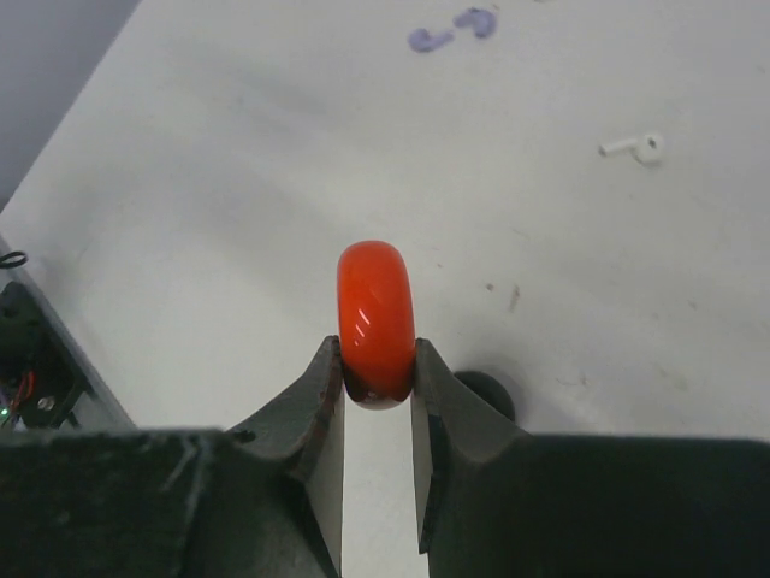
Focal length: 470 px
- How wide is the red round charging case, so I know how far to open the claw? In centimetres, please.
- 2.0 cm
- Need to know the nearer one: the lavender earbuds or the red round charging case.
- the red round charging case
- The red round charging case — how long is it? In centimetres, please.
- 4.7 cm
